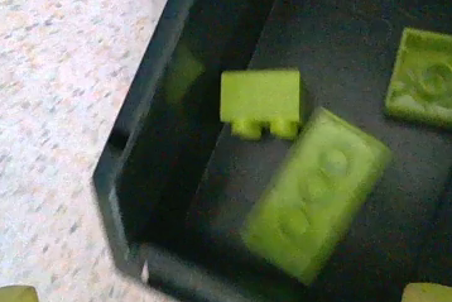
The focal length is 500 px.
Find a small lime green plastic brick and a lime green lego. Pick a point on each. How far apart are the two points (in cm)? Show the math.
Small lime green plastic brick: at (441, 70), depth ≈ 19.0 cm
Lime green lego: at (337, 162), depth ≈ 19.9 cm
Difference across the image ≈ 5.3 cm
Depth difference = 19.9 - 19.0 = 0.9 cm
Straight-line distance = √(difference across the image² + depth difference²) = √(5.3² + 0.9²) = 5.4 cm
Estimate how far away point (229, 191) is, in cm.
22.6
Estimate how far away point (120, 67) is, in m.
0.256
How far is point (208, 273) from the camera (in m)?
0.186
